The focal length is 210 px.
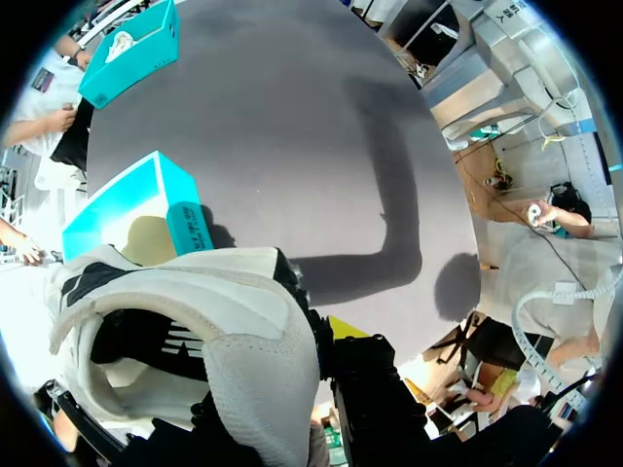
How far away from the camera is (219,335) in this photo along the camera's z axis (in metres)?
0.06

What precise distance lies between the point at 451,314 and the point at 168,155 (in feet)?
2.66

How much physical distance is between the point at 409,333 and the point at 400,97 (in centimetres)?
61.8

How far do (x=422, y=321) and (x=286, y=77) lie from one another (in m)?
0.68

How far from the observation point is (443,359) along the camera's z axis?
1.35m

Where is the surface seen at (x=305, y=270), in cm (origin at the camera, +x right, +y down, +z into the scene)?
(-0.9, 6.1, 38.3)

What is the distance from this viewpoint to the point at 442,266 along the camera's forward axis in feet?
1.46

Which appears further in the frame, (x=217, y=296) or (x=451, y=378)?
(x=451, y=378)

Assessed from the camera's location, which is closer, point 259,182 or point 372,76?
point 259,182

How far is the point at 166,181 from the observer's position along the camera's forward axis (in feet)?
0.72

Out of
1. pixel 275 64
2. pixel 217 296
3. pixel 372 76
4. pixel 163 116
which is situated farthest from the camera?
pixel 372 76

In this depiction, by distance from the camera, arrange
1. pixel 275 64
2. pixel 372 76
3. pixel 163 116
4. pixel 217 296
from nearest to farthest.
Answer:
pixel 217 296, pixel 163 116, pixel 275 64, pixel 372 76

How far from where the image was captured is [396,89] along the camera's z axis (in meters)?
0.42

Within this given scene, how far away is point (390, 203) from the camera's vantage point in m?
0.41

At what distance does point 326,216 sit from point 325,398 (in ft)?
1.43

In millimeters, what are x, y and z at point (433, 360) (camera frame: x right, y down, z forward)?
(1092, 1077, 1336)

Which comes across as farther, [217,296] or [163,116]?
[163,116]

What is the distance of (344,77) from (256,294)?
1.784 feet

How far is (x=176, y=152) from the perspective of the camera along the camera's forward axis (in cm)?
33.4

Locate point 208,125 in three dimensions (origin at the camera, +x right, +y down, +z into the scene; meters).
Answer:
(-0.211, -0.237, 0.345)

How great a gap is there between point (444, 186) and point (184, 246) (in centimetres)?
57.5

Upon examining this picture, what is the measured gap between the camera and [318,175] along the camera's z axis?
0.39m

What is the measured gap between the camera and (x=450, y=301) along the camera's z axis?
45.3 cm
